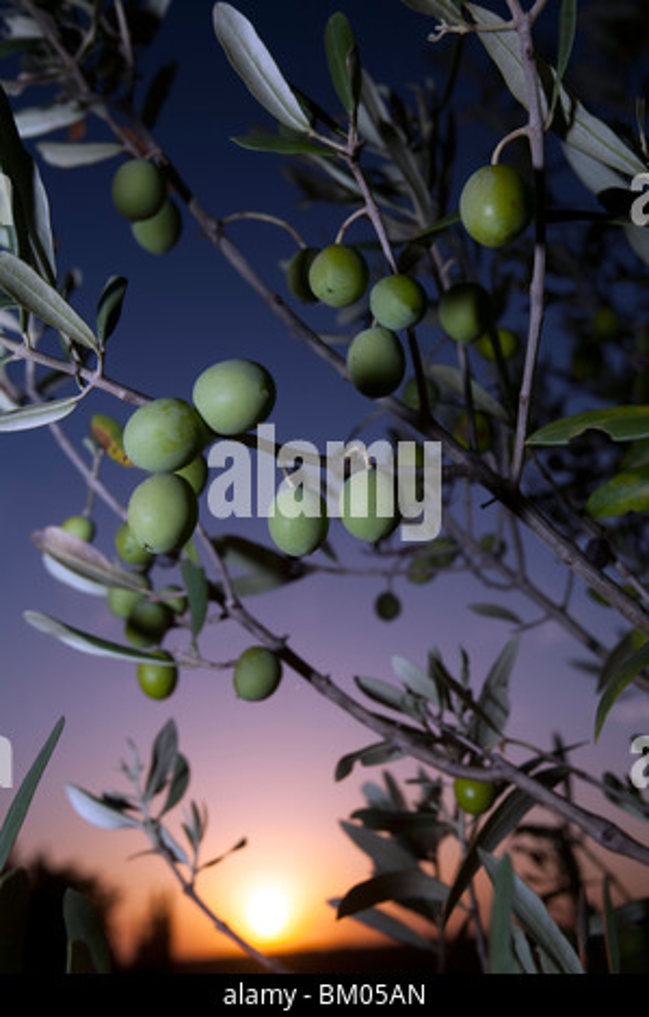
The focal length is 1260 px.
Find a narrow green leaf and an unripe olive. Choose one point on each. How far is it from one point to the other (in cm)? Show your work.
Narrow green leaf: pixel (89, 641), depth ≈ 41.2 cm
Unripe olive: pixel (234, 397), depth ≈ 30.6 cm
Gap across the image ≈ 8.9 cm
Depth gap = 41.2 − 30.6 = 10.6 cm
Straight-line distance = √(gap across the image² + depth gap²) = √(8.9² + 10.6²) = 13.8 cm
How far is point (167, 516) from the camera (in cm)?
32.0
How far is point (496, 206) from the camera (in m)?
0.317
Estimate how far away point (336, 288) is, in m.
0.347
